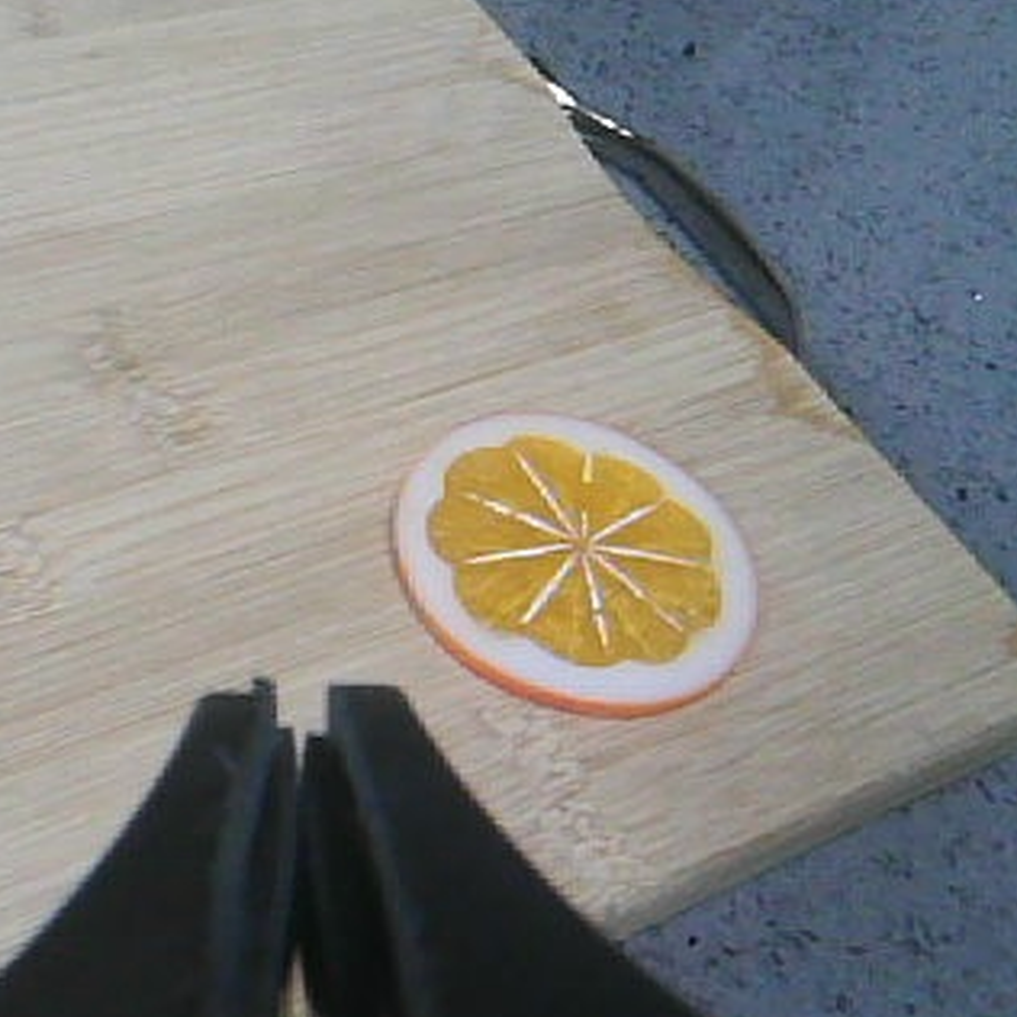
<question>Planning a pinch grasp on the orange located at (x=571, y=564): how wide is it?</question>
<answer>5.8 cm or so.</answer>
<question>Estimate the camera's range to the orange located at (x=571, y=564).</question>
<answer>24.8 cm, roughly.</answer>
